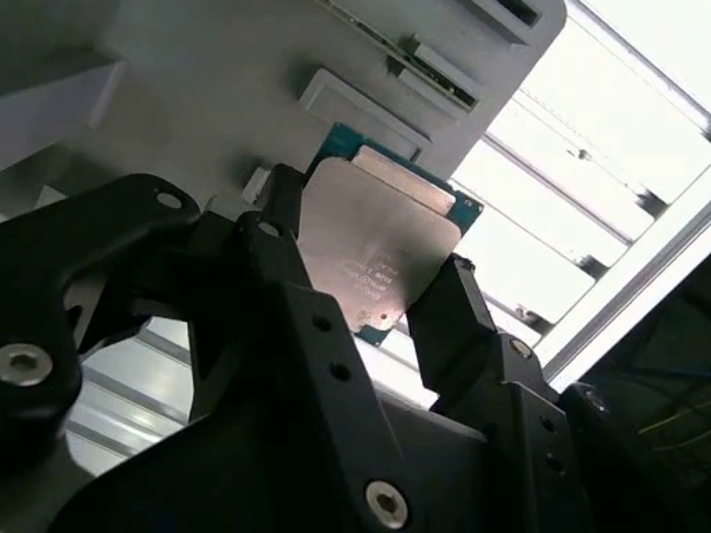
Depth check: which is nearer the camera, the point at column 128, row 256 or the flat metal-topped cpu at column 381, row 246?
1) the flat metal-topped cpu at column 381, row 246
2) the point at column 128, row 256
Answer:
2
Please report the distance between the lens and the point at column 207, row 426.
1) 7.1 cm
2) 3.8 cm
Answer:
1
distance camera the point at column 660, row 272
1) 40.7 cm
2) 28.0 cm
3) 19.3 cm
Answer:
2
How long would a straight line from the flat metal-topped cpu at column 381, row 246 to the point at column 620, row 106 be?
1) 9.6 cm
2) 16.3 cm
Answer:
2
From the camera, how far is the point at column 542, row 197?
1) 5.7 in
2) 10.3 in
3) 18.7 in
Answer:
2
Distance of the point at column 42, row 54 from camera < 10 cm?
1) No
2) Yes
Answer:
1
